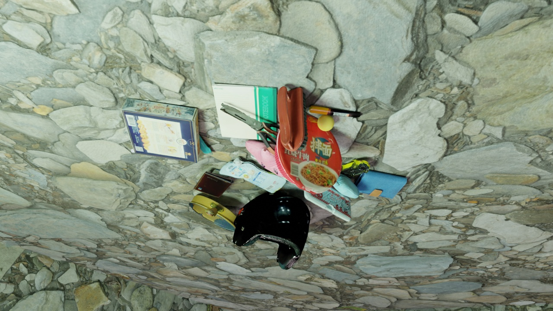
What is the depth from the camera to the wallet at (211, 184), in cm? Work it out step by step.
Edges: (194, 188), (233, 181)
Actual size across the line of sight ≈ 12.8 cm
Size in the image = √((233 - 194)² + (188 - 181)²) = 40 px
Focal length ≈ 400 px
Distance from the camera = focal length × actual size / size in the image = 400 × 12.8 / 40 = 128.0 cm
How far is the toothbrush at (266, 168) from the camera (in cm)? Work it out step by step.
Edges: (251, 155), (284, 178)
Actual size across the line of sight ≈ 12.3 cm
Size in the image = √((284 - 251)² + (178 - 155)²) = 40 px
Distance from the camera = focal length × actual size / size in the image = 400 × 12.3 / 40 = 123.0 cm
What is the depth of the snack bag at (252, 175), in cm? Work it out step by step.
Edges: (225, 164), (283, 186)
Actual size across the line of sight ≈ 19.1 cm
Size in the image = √((283 - 225)² + (186 - 164)²) = 62 px
Distance from the camera = focal length × actual size / size in the image = 400 × 19.1 / 62 = 123.2 cm
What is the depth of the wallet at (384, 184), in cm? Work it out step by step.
Edges: (357, 179), (402, 188)
Actual size across the line of sight ≈ 13.9 cm
Size in the image = √((402 - 357)² + (188 - 179)²) = 46 px
Distance from the camera = focal length × actual size / size in the image = 400 × 13.9 / 46 = 120.9 cm
